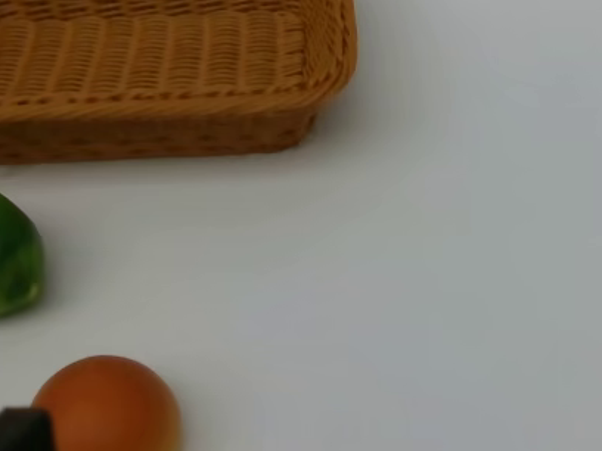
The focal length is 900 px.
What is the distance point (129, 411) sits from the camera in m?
0.389

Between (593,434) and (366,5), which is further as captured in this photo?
(366,5)

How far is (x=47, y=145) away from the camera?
53.7cm

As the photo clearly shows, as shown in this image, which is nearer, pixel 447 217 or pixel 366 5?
pixel 447 217

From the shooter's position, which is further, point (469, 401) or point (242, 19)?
point (242, 19)

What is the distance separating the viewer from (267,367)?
0.453 meters

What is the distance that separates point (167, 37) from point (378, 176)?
0.673ft

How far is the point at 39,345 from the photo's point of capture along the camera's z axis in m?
0.471

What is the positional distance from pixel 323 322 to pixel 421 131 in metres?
0.157

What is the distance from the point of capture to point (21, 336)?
0.476m

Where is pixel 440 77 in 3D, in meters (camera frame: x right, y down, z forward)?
(0.093, -0.099, 0.597)

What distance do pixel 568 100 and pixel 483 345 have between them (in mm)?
202

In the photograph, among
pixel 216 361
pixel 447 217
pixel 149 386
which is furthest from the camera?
pixel 447 217

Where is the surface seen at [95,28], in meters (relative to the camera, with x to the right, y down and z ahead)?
(-0.147, -0.142, 0.657)

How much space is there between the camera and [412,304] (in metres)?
0.473

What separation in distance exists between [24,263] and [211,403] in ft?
0.389

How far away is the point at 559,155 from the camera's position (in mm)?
540

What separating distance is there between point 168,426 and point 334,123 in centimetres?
24.0

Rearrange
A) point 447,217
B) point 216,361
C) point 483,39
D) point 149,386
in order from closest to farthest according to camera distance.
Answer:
point 149,386
point 216,361
point 447,217
point 483,39

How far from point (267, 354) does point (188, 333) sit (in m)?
0.044

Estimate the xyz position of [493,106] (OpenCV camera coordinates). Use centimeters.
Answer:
(12.4, -7.7, 57.3)

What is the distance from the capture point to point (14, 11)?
2.175 ft

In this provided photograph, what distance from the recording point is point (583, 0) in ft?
2.116
